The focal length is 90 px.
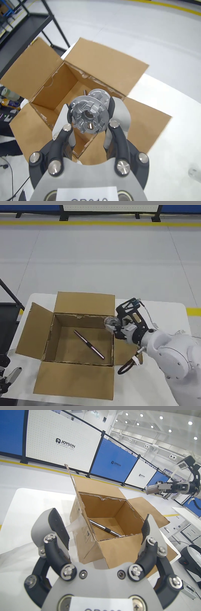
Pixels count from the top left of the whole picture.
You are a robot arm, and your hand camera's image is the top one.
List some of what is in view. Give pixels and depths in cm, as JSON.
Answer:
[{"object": "open cardboard box", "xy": [36, 56], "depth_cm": 32.8}]

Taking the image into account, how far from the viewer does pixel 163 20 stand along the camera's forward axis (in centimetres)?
134.8

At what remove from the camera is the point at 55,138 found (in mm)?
76

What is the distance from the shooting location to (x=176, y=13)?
1352 mm

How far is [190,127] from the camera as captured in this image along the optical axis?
358mm

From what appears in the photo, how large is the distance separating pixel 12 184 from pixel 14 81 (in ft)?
4.990

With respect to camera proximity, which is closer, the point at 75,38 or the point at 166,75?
the point at 166,75

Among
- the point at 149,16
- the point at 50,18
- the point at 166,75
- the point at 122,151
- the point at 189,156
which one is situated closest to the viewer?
the point at 122,151

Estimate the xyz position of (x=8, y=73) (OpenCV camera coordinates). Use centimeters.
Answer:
(-33.3, -9.7, 29.2)

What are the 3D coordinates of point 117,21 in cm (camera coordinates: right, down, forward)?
(28.8, -133.4, 152.2)

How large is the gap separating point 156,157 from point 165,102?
219 millimetres

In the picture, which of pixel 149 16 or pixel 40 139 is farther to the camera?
pixel 149 16

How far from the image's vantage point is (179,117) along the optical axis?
0.377 meters

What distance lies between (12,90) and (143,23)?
73.86 inches

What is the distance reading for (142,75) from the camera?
0.285 m

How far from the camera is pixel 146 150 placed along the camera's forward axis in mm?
193

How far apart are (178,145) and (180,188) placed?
0.479 ft

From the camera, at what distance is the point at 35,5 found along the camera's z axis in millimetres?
2354
